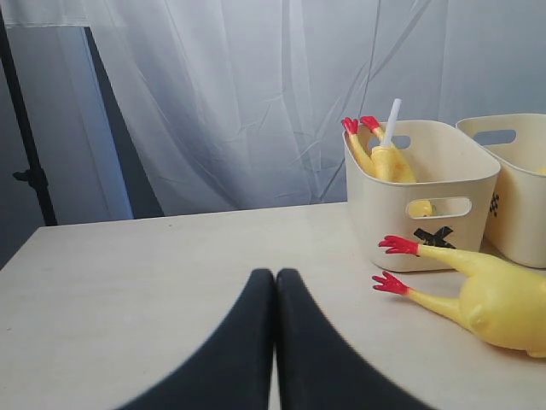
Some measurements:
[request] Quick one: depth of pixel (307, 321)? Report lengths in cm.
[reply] Pixel (307, 321) sits about 8.7 centimetres away.
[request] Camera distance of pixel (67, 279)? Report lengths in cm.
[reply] Looks like 63.1 centimetres.
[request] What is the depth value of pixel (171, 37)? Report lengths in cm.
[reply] I'd say 81.3 centimetres.
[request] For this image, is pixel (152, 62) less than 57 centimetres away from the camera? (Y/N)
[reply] N
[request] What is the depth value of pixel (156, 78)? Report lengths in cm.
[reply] About 87.6 centimetres from the camera.
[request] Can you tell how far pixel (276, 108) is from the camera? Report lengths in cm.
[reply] I'd estimate 86.1 centimetres.
